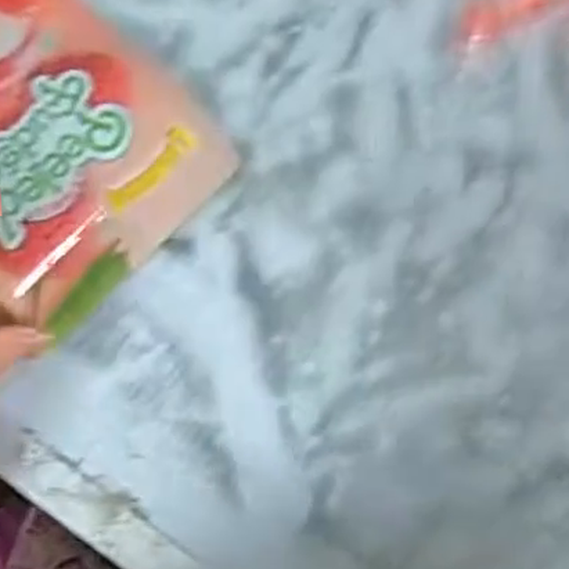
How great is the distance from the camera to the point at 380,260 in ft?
1.393

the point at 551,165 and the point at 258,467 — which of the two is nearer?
the point at 258,467

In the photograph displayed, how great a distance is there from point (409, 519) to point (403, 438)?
4.2 cm

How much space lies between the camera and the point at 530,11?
1.520 feet

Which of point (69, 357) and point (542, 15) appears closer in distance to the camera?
point (69, 357)

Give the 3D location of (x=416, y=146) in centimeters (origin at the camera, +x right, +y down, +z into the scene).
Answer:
(6.9, -7.1, 44.8)

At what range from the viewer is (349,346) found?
0.409 meters

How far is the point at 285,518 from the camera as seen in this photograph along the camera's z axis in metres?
0.379

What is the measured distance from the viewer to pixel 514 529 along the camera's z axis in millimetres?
390

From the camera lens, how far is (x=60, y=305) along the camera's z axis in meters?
0.396

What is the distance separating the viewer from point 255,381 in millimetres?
400

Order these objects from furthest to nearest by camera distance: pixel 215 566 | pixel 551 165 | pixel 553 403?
pixel 551 165
pixel 553 403
pixel 215 566

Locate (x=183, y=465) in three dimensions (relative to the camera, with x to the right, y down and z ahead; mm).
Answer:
(-52, 94, 385)

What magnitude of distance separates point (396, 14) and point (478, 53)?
5.1 cm

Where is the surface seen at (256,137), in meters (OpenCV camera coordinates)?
(-0.017, -0.076, 0.442)

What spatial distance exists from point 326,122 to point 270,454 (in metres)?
0.185

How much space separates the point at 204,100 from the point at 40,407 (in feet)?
0.617

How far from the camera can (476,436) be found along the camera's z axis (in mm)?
404

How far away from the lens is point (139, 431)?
388mm

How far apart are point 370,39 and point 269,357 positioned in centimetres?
18.8

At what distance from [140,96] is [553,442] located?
0.921 feet

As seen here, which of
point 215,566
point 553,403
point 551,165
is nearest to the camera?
point 215,566
